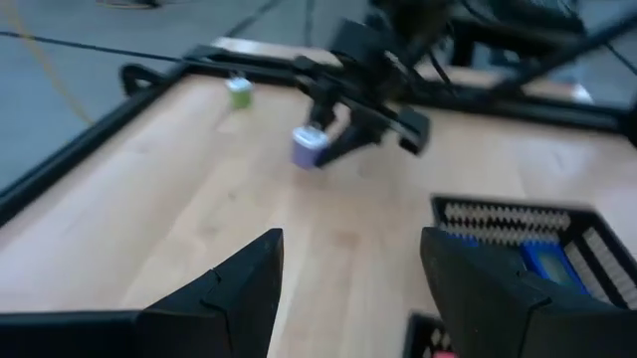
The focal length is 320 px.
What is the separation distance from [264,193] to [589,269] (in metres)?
0.321

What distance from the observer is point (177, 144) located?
42.5cm

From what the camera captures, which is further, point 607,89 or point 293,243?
point 607,89

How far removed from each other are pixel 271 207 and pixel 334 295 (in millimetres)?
121

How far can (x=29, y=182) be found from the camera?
34.1 cm

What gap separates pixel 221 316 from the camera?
57 mm

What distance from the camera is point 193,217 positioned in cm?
33.7

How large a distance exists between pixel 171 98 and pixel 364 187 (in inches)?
13.62

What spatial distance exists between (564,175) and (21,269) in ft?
1.974

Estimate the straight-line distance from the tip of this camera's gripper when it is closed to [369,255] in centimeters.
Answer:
21.2

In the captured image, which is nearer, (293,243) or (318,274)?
(318,274)

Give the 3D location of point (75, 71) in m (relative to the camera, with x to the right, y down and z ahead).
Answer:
(-1.879, -0.850, 2.435)

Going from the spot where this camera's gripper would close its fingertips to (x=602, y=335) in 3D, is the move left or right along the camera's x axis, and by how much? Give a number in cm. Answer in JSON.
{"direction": "right", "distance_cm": 3.0}

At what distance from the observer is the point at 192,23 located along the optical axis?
10.797 ft

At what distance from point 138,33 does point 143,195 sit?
11.192 ft

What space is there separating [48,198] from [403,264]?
1.253 ft

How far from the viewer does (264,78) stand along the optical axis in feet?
1.822

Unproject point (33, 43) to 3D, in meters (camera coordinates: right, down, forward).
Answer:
(-2.488, -1.203, 2.762)

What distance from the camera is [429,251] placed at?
0.323ft

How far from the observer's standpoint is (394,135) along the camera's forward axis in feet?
1.513

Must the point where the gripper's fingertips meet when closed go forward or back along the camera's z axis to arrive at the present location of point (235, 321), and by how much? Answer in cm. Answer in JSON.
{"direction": "back", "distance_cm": 4.7}

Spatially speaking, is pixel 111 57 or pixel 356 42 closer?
pixel 356 42

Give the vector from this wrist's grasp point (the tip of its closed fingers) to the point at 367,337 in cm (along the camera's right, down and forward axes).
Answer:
(2.7, 10.5, 14.6)

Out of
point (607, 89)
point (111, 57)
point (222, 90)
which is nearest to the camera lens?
point (222, 90)

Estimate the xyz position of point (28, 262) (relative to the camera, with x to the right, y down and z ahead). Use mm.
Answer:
(-267, 73, 291)

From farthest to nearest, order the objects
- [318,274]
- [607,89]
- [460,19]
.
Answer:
[607,89] > [460,19] > [318,274]

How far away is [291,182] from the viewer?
381 mm
